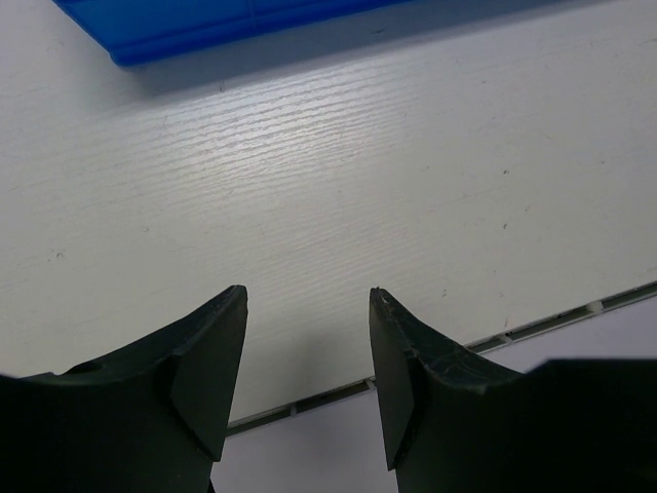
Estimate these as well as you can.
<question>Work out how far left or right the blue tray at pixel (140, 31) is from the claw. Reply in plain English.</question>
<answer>I'd say 9.2 cm to the left.</answer>
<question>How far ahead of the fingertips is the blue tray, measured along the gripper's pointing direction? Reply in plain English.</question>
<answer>14.2 cm along the approach axis.</answer>
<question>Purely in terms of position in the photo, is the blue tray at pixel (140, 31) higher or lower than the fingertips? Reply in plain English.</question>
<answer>In the photo, the blue tray at pixel (140, 31) appears higher than the fingertips.</answer>
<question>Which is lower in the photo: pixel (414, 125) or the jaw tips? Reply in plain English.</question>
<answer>In the photo, the jaw tips appear lower than pixel (414, 125).</answer>
